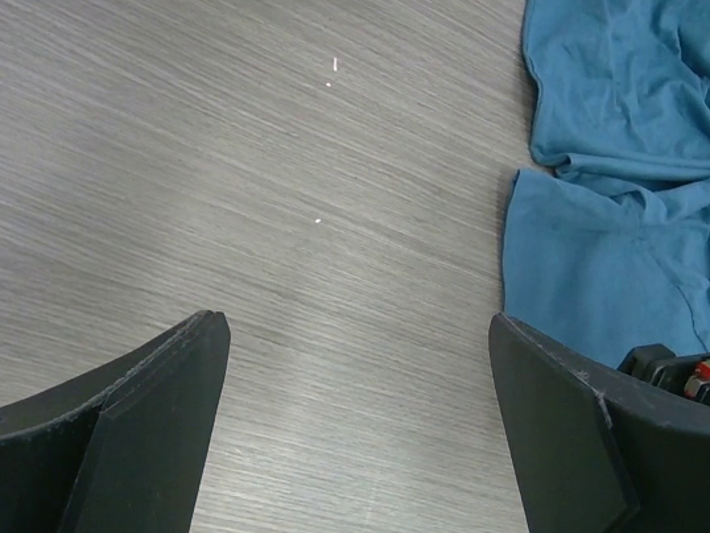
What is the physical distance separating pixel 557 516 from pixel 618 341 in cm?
36.8

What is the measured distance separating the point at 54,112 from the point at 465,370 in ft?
1.032

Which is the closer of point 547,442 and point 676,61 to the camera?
point 547,442

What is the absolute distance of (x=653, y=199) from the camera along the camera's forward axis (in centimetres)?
39.8

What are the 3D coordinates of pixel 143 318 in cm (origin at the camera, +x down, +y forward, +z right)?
(3.1, 31.1, -12.6)

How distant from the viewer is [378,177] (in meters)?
0.373

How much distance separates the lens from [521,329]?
12.4 cm

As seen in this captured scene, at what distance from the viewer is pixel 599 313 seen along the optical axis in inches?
16.41

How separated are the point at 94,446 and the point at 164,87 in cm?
30.5

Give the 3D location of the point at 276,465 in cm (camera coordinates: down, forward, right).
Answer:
(12.3, 32.4, -4.9)

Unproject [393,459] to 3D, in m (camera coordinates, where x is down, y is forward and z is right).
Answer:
(0.130, 0.348, 0.026)

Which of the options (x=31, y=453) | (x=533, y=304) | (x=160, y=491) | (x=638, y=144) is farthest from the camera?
(x=638, y=144)

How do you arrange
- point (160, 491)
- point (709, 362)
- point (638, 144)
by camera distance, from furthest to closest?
point (638, 144) > point (709, 362) > point (160, 491)

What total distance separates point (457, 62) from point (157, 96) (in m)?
0.229

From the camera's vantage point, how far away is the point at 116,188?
12.45 inches

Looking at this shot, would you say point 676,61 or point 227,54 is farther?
point 676,61

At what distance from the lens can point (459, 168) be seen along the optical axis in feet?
1.302

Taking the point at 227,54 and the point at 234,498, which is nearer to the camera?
the point at 234,498

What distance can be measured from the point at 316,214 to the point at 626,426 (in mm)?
296

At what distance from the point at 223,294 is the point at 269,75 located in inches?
6.08

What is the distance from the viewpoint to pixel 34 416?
75 millimetres

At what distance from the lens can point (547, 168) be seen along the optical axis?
424 mm

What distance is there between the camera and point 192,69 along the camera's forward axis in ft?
1.119
